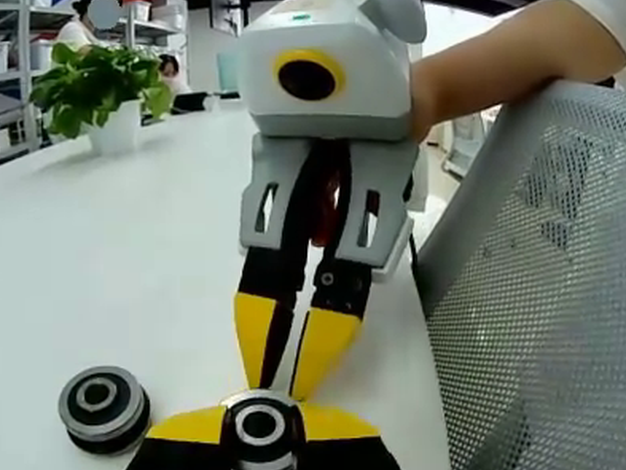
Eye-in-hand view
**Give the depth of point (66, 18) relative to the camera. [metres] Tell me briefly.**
Its depth is about 1.85 meters.

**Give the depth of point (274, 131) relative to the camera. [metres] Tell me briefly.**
Its depth is about 0.16 meters.

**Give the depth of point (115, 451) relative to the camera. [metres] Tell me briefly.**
Its depth is about 0.10 meters.

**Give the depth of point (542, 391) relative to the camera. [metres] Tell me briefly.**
Its depth is about 0.12 meters.

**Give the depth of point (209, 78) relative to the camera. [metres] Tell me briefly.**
Its depth is about 4.99 meters.

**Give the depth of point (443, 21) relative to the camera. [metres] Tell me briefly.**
Its depth is about 4.61 meters.

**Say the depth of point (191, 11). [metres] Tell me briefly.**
Around 4.61 meters.

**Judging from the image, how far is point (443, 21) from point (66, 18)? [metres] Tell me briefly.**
Estimated: 5.41 meters.

